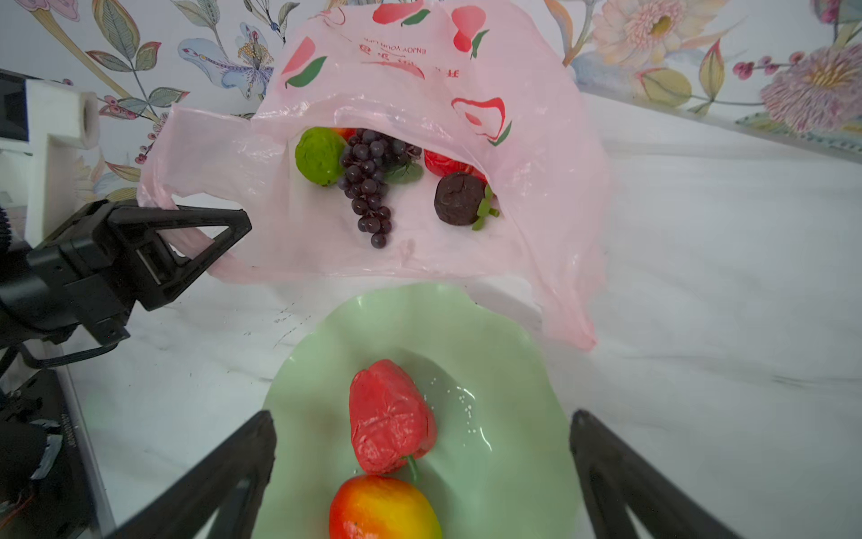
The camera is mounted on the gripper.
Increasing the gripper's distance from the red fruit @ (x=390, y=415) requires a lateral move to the right.
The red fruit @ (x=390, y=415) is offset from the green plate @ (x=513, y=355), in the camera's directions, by 3.6 inches left, 1.5 inches down and 0.3 inches back.
